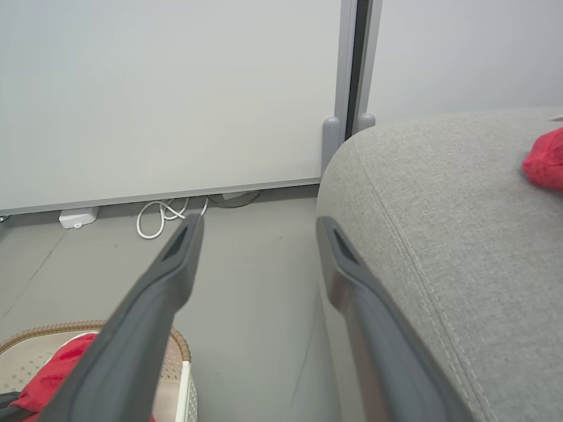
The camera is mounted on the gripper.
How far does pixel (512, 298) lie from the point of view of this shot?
169 millimetres.
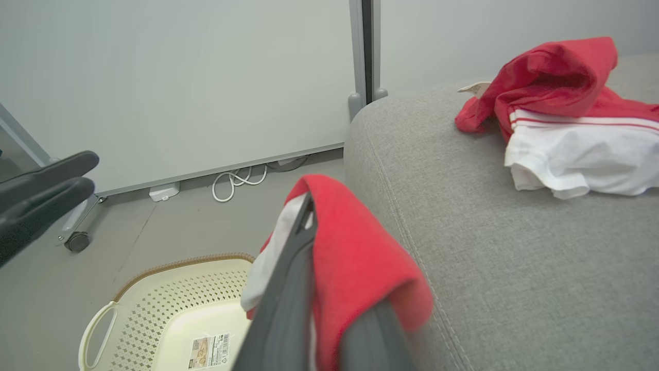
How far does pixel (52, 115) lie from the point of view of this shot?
658 millimetres.
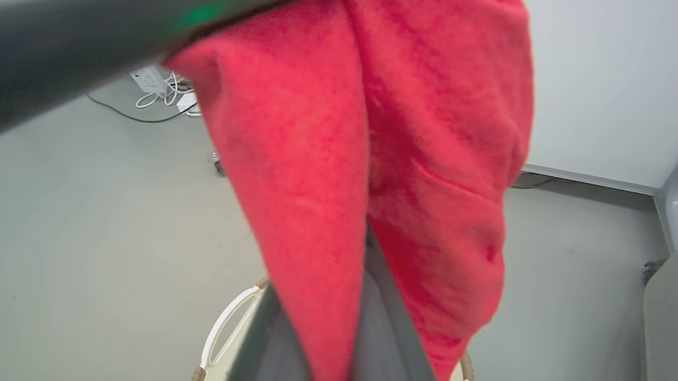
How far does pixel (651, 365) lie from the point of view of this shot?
356 millimetres.
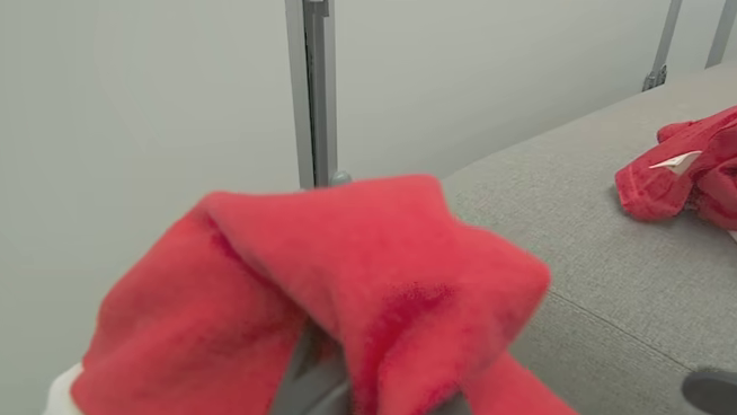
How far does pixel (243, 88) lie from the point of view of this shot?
690 millimetres.
